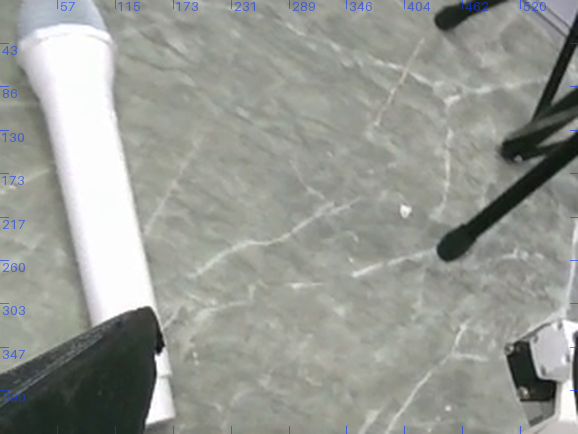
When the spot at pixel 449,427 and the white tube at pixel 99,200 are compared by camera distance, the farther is the spot at pixel 449,427.
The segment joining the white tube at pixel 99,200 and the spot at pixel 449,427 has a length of 24.6 cm.
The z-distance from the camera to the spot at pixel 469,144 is 56.8 cm.
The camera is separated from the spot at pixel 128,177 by 41.4 cm.
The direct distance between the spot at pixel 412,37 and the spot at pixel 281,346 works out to 28.2 cm.
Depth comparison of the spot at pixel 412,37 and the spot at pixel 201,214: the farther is the spot at pixel 412,37.
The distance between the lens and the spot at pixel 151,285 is 42.1 cm.
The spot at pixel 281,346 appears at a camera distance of 43.6 cm.
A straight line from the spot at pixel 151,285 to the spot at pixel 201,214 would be 5.4 cm long.
